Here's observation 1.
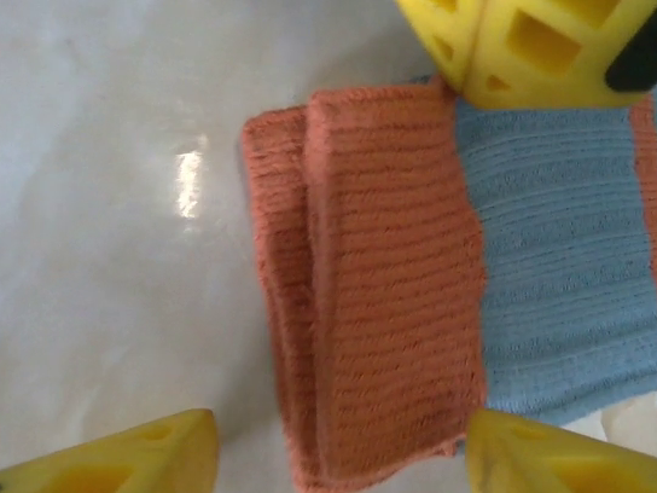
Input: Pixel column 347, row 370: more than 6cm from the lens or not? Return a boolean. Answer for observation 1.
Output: True
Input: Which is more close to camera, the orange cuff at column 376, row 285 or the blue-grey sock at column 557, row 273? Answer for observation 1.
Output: The orange cuff
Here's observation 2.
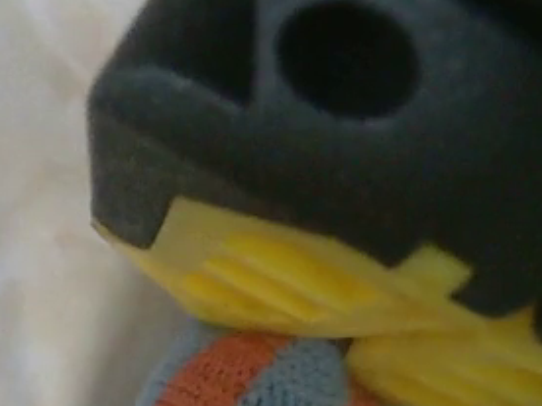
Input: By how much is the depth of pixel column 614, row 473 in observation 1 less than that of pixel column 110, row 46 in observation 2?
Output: 5.1cm
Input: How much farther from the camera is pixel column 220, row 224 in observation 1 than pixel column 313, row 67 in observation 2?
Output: 5.8cm
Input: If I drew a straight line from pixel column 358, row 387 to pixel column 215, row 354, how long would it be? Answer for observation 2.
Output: 1.7cm
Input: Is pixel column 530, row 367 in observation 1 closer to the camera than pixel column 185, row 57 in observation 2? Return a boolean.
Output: False
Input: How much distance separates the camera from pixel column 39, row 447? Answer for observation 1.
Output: 8.7cm
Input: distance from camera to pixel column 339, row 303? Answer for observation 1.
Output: 9.1cm
